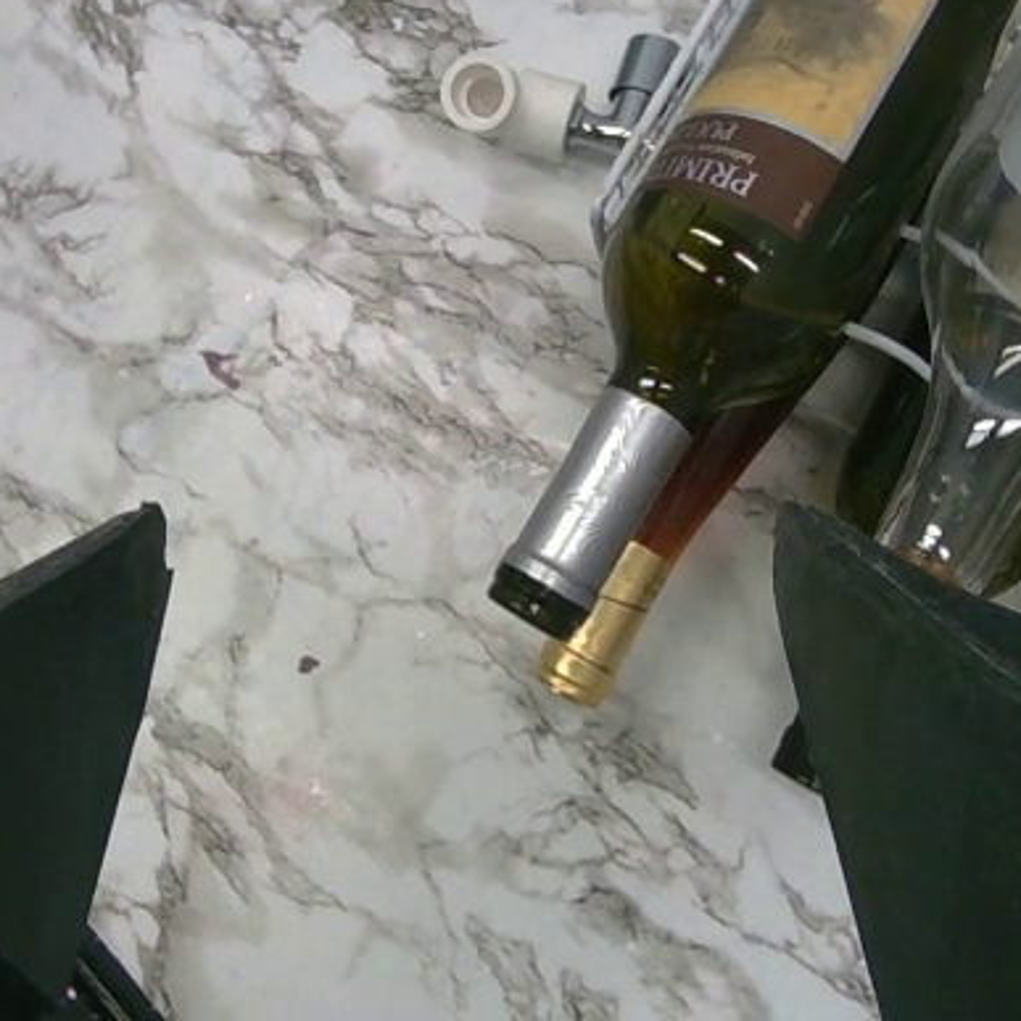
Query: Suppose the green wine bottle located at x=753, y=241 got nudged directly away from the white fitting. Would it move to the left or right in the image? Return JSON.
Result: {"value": "right"}
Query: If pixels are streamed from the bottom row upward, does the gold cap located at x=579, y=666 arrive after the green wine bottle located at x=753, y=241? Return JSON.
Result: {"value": "no"}
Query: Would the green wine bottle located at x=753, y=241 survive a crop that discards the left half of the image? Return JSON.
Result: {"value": "yes"}
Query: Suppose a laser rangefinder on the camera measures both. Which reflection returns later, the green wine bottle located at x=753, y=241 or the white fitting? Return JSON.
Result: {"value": "the white fitting"}
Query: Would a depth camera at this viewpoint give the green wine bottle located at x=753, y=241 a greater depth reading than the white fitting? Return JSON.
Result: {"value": "no"}
